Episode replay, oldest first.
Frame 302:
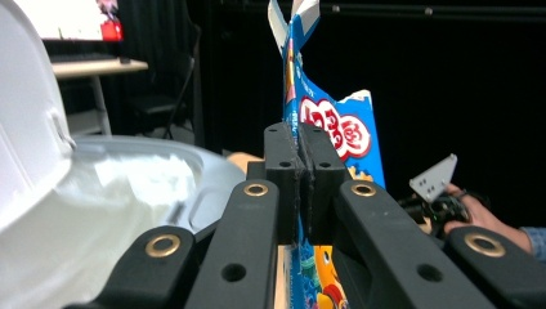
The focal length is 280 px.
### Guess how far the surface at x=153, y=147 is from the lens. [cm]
about 24.8 centimeters

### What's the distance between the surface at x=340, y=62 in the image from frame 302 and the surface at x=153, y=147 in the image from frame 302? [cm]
about 104.5 centimeters

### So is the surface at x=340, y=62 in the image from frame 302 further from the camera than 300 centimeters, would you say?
no

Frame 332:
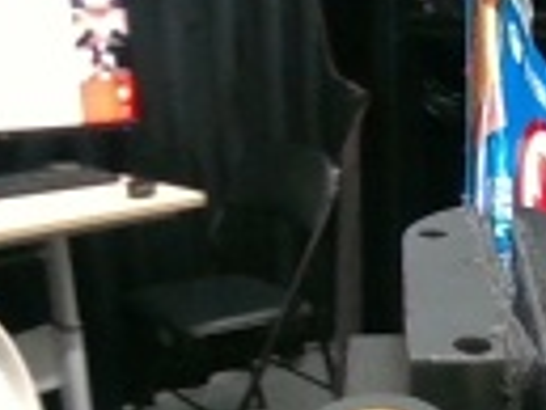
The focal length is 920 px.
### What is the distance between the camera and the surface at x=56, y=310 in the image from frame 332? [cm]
about 215.7 centimeters

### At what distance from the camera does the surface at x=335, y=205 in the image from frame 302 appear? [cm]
about 8.3 centimeters

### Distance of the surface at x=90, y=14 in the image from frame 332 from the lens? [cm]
about 213.3 centimeters

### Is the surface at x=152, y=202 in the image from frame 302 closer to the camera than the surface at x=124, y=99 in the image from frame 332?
yes

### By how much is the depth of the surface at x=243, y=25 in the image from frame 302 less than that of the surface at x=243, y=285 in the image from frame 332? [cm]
95.5 centimeters

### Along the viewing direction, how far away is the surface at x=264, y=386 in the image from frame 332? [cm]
about 257.7 centimeters

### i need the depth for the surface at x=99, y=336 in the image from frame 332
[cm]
about 238.0 centimeters

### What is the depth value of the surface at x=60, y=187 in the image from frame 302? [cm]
about 22.6 centimeters

